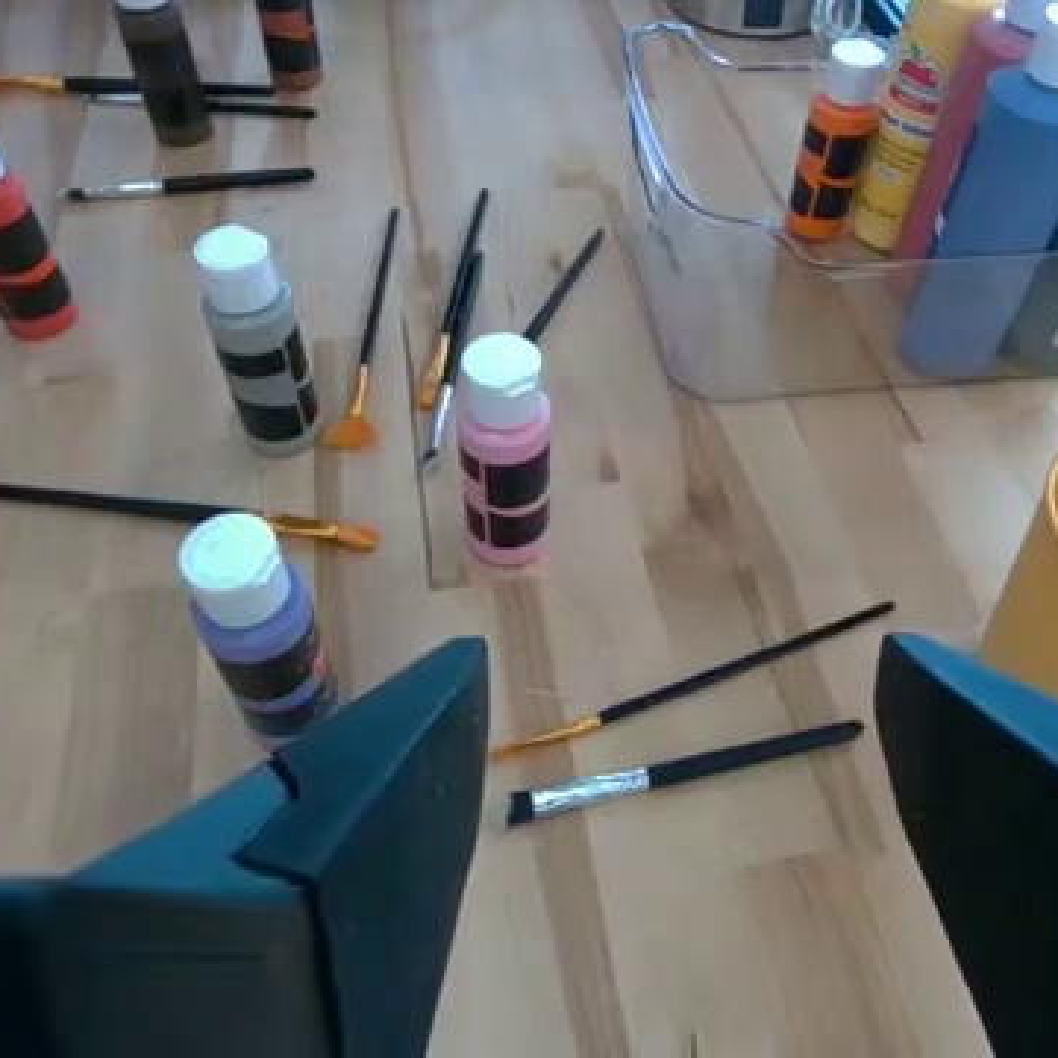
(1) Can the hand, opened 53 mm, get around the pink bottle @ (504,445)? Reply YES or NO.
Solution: YES.
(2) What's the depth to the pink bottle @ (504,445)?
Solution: Roughly 13.1 in from the viewpoint.
